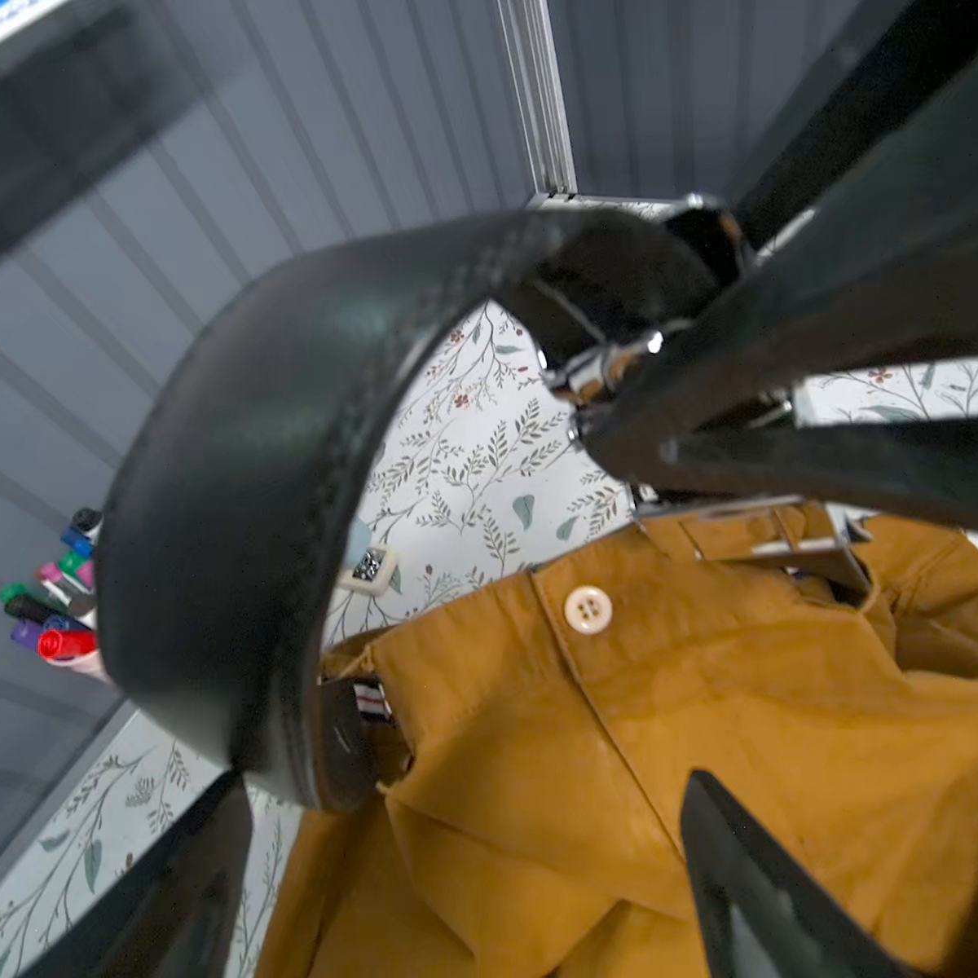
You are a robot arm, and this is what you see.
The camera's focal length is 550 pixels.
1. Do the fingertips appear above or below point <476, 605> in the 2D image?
The fingertips appear below point <476, 605> in the 2D image.
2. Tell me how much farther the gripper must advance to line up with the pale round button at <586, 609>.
About 84 mm.
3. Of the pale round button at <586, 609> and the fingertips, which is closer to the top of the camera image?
The pale round button at <586, 609> is nearer the top of the camera image than the fingertips.
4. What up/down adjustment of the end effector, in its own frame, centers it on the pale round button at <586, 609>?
Go 28 mm down.
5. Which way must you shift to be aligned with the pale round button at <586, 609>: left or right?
I'm going with right.
